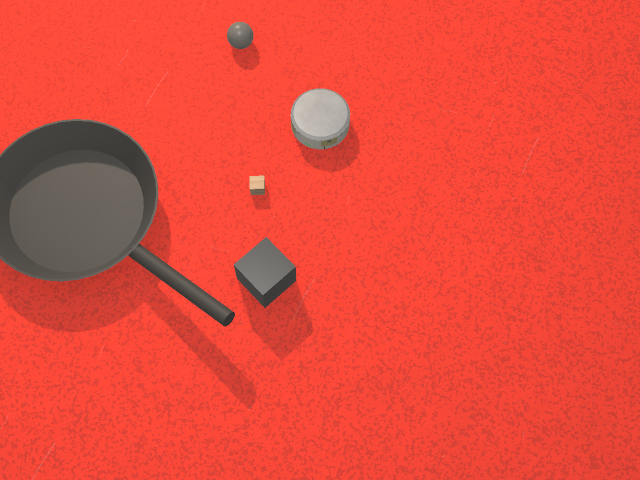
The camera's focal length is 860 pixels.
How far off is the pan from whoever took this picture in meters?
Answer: 1.20 metres
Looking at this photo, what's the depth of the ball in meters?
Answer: 1.27 metres
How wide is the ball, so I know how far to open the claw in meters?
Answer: 0.04 metres
